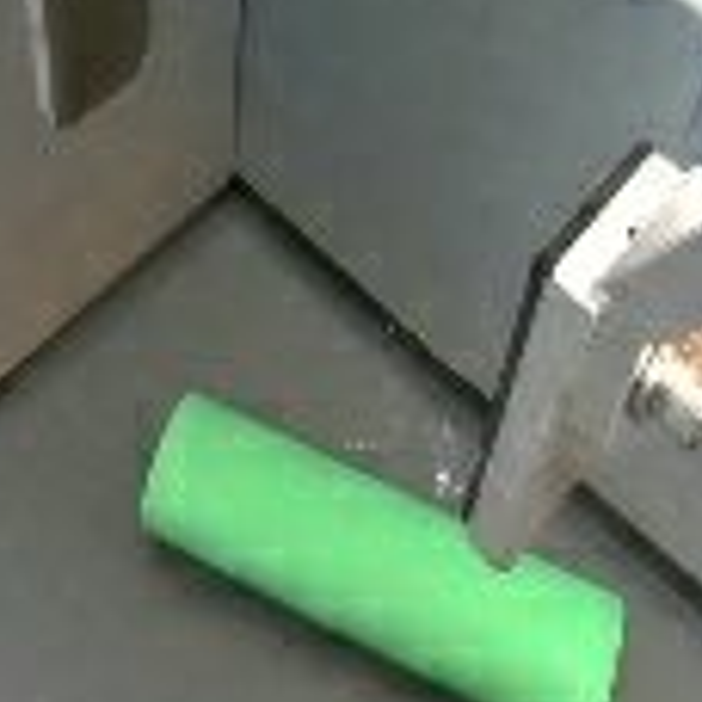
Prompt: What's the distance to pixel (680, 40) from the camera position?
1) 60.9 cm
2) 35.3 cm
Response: 2) 35.3 cm

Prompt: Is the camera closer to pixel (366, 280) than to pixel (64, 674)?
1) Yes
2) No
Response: 2) No

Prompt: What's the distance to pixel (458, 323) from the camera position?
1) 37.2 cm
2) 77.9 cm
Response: 1) 37.2 cm

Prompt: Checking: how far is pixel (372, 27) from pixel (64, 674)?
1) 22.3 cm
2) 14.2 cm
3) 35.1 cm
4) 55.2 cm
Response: 1) 22.3 cm

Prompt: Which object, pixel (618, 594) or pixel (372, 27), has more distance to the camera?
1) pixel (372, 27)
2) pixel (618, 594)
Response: 1) pixel (372, 27)

